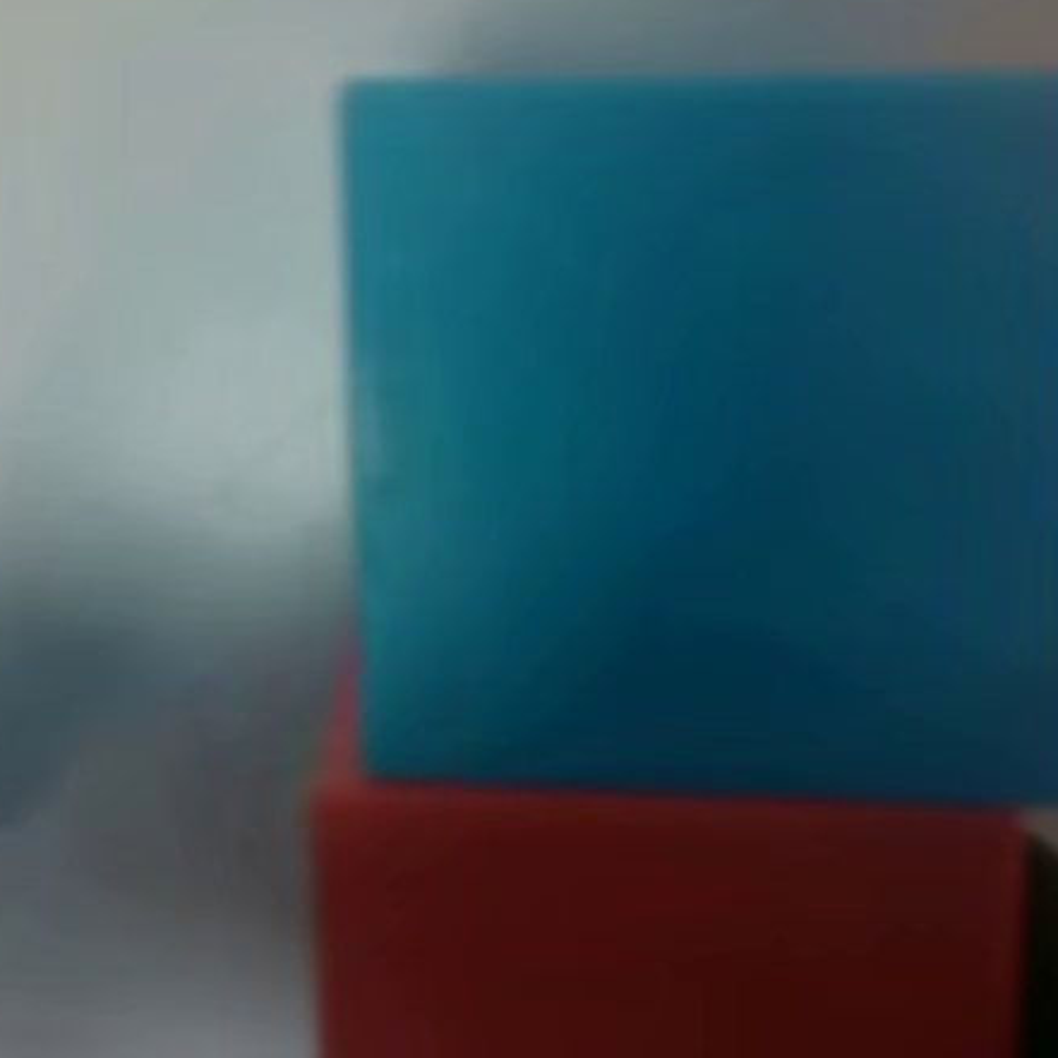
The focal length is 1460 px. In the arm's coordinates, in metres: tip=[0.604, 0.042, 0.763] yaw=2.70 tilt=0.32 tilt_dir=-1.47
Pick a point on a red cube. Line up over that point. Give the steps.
Red cube: at (670, 927)
Spot straight below the gripper: (348, 835)
Gap right in the image ≈ 0.022 m
Gap up in the image ≈ 0.010 m (measured in the arm's xy plane; from this camera angle, the point appears below the landing spot)
Image right, in the arm's axes = (cos(yaw), sin(yaw)) = (cos(2.70), sin(2.70)) = (-0.904, 0.427)
Image up, in the arm's axes = (-sin(yaw), cos(yaw)) = (-0.427, -0.904)
Move = gap right * image right + gap up * image up = 0.022 * (-0.904, 0.427) + 0.010 * (-0.427, -0.904) = (-0.024, 0.000) m
New position = tip + move = (0.604, 0.042) + (-0.024, 0.000) = (0.580, 0.042) m
Length of the move = sqrt((-0.024)^2 + 0.000^2) = 0.024 m
Lined up already (within 0.02 m)? 0.024 >= 0.02, so no
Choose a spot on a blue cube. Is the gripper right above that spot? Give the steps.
Blue cube: at (706, 437)
Spot straight below the gripper: (348, 835)
Gap right in the image ≈ 0.023 m
Gap up in the image ≈ 0.038 m
Image right, in the arm's axes = (cos(yaw), sin(yaw)) = (cos(2.70), sin(2.70)) = (-0.904, 0.427)
Image up, in the arm's axes = (-sin(yaw), cos(yaw)) = (-0.427, -0.904)
Move = gap right * image right + gap up * image up = 0.023 * (-0.904, 0.427) + 0.038 * (-0.427, -0.904) = (-0.037, -0.025) m
New position = tip + move = (0.604, 0.042) + (-0.037, -0.025) = (0.567, 0.017) m
Length of the move = sqrt((-0.037)^2 + (-0.025)^2) = 0.045 m
Lined up (within 0.02 m)? 0.045 >= 0.02, so no
